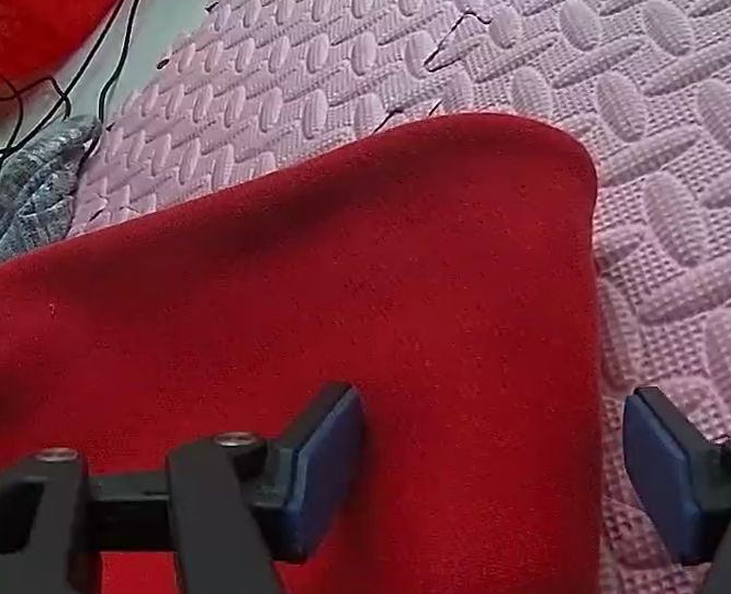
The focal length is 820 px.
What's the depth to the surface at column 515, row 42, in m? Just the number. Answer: 0.289
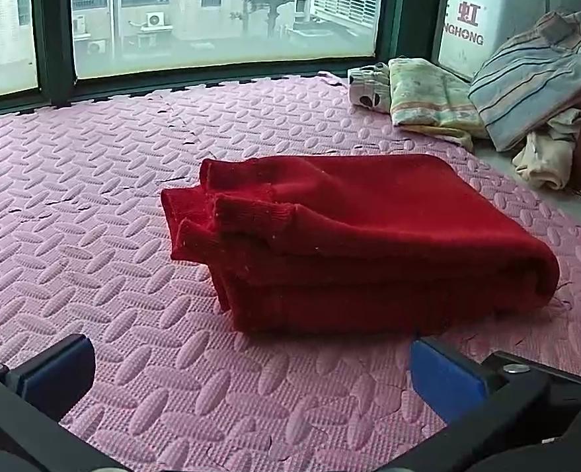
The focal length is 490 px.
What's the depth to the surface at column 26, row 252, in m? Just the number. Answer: 0.341
